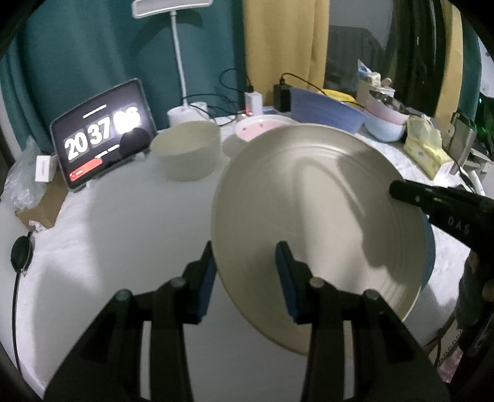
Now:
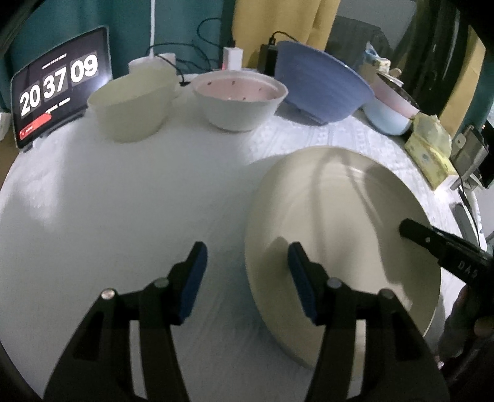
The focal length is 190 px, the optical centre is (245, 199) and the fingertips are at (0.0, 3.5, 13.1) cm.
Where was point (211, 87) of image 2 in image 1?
[247, 132]
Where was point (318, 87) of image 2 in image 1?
[325, 121]
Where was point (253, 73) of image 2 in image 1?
[275, 116]
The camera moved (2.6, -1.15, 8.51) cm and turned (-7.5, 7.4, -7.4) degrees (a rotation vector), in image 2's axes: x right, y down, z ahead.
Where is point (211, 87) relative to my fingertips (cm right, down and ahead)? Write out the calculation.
Match in image 1: (247, 132)
Lens distortion: too large to triangulate
Depth by eye: about 23.2 cm
Right of the camera: about -4.8 cm
Down from the camera: about -15.7 cm
Offset = (right, down, depth) - fingertips = (-4.8, -15.7, 23.2) - (0.0, 3.5, 13.1) = (-4.8, -19.2, 10.1) cm
If I closed now, would that point be between the fingertips? no
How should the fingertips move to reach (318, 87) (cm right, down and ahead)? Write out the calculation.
Match in image 1: (325, 121)
Lens distortion: too large to triangulate
Depth by eye: about 19.0 cm
Right of the camera: about 8.9 cm
Down from the camera: about -13.7 cm
Offset = (right, down, depth) - fingertips = (8.9, -13.7, 19.0) - (0.0, 3.5, 13.1) = (8.9, -17.2, 5.9) cm
If I closed now, would that point be between the fingertips? no
